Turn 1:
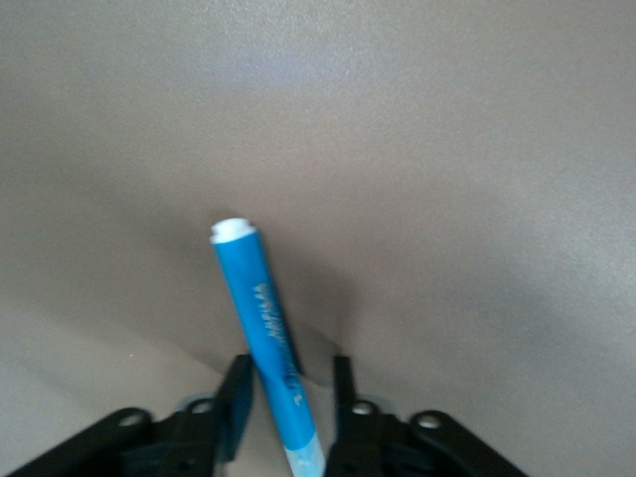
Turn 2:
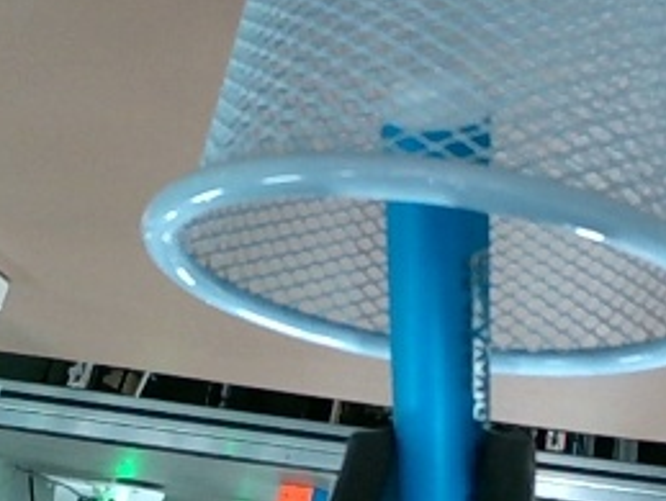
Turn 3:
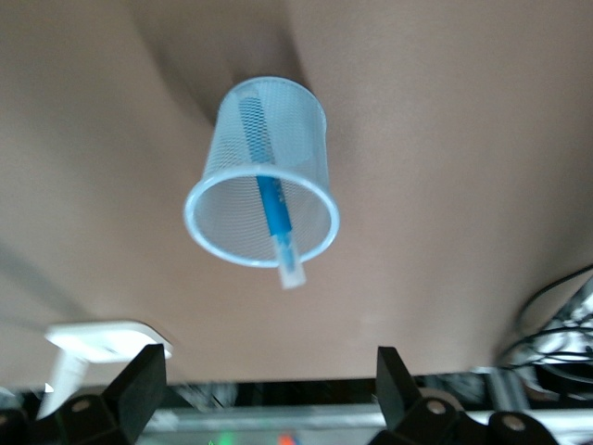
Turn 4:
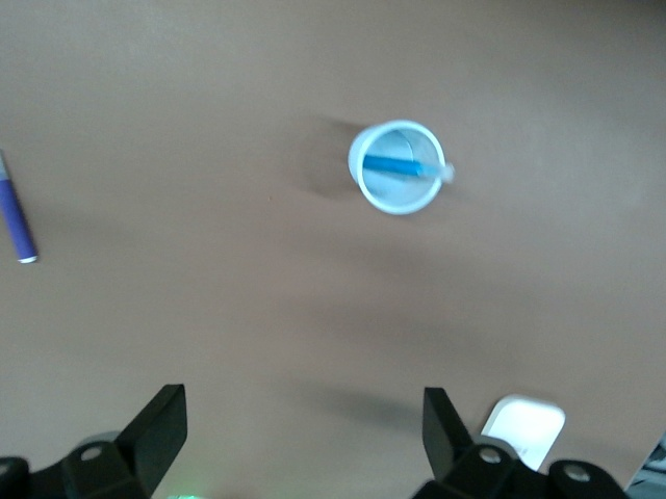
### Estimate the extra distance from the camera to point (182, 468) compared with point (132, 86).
16.0 cm.

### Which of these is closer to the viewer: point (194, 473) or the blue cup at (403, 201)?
The blue cup at (403, 201).

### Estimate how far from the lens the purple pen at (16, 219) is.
44.7 cm.

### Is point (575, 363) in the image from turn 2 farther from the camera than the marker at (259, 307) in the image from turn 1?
Yes.

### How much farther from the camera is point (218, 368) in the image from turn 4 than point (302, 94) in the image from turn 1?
42.1 cm.

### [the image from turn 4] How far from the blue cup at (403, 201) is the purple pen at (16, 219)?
43.3 cm.

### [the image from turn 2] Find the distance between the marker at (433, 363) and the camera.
14.2 cm.

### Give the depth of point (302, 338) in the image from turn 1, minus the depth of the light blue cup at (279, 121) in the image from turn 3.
-5.7 cm.

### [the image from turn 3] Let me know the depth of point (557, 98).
25.3 cm.

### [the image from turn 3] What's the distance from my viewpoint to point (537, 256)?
40.7 cm.

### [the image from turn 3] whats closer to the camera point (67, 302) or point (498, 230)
Point (498, 230).

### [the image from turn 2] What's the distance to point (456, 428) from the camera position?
14.5 cm.

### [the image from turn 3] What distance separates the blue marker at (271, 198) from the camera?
22.7 cm.

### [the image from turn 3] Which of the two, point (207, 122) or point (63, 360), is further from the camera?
Point (63, 360).

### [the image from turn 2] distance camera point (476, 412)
14.7 cm.

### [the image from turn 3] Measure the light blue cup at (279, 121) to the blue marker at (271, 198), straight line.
4.8 cm.

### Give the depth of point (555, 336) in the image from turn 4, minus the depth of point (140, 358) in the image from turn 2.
-16.3 cm.

